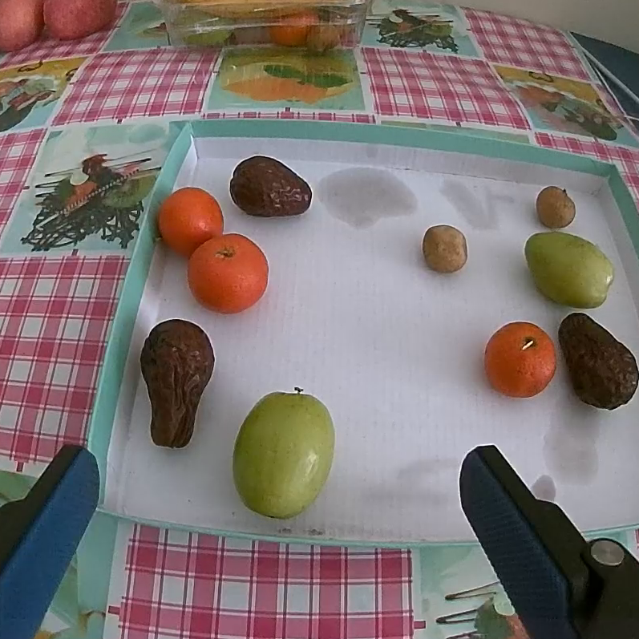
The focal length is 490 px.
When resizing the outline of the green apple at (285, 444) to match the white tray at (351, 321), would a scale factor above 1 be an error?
no

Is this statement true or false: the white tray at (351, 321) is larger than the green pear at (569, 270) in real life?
true

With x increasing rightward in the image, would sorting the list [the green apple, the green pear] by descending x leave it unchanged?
no

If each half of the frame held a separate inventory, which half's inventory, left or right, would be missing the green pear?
left

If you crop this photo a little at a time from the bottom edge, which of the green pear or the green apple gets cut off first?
the green apple

